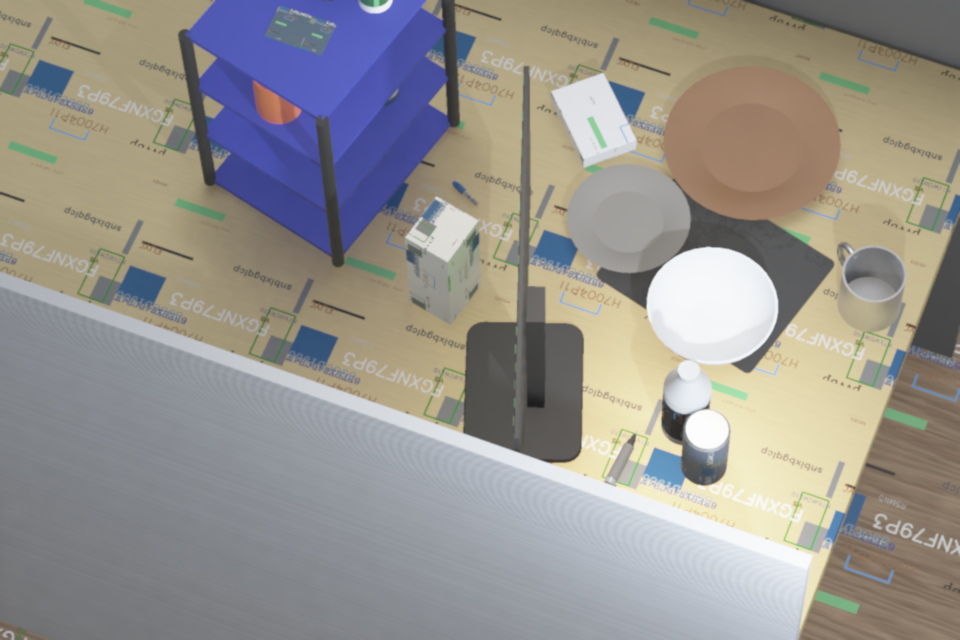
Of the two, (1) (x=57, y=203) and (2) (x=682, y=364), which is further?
(1) (x=57, y=203)

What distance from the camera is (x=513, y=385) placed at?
5034 millimetres

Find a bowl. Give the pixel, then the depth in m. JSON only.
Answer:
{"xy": [712, 306], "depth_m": 5.091}

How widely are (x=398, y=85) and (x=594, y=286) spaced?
1.409 feet

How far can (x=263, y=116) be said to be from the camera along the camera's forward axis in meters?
4.93

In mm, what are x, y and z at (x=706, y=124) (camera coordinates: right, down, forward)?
(338, -291, 5229)

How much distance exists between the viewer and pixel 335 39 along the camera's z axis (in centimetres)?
483.4

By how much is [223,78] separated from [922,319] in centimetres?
157.2

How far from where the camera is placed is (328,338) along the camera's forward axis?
16.681ft

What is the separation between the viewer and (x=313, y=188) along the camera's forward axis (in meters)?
5.04

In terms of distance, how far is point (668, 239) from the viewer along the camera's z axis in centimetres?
513.5

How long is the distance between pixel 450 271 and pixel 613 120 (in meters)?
0.42

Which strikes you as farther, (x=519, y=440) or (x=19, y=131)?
(x=19, y=131)

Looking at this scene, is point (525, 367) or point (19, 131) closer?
point (525, 367)

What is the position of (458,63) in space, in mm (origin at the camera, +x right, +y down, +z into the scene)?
(-32, -387, 5292)

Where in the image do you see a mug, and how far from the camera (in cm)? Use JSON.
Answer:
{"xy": [870, 287], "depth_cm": 510.2}

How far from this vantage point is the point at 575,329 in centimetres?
507.3

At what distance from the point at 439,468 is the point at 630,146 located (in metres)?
0.79

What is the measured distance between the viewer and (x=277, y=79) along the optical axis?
15.769ft
